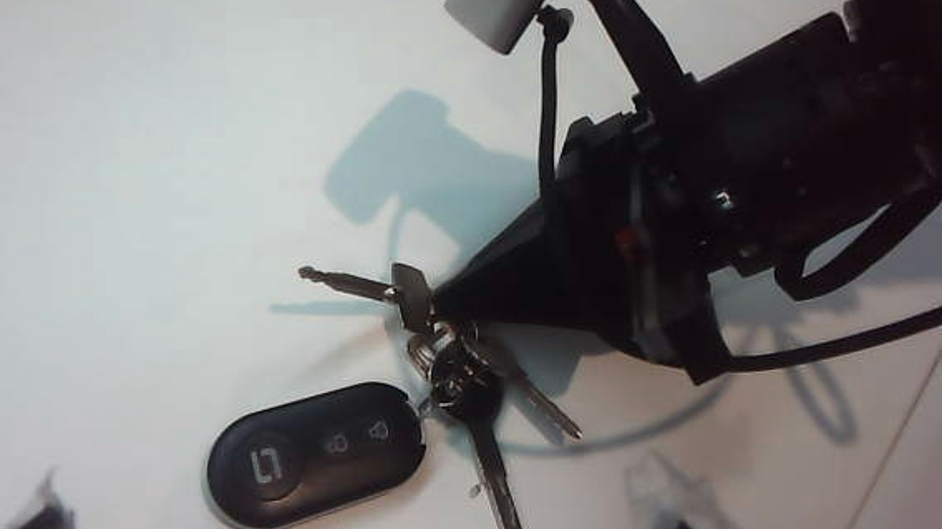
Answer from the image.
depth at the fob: 229 mm
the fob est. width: 35 mm
